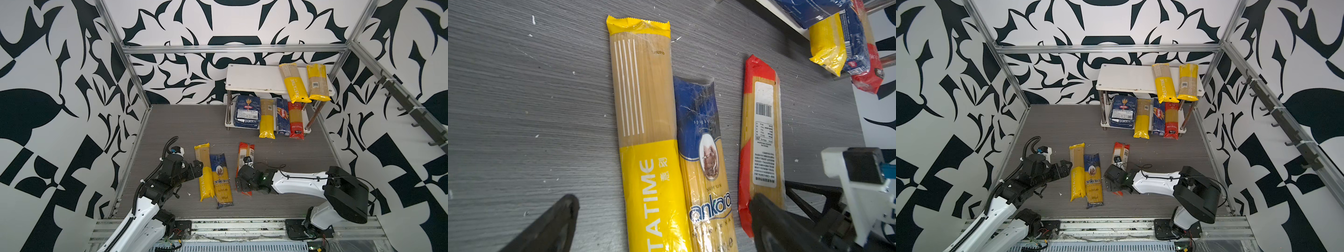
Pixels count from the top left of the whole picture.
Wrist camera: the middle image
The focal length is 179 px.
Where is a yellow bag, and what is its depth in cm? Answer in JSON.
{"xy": [645, 122], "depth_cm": 20.0}
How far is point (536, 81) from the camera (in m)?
0.189
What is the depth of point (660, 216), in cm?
17.8
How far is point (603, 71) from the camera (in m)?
0.224
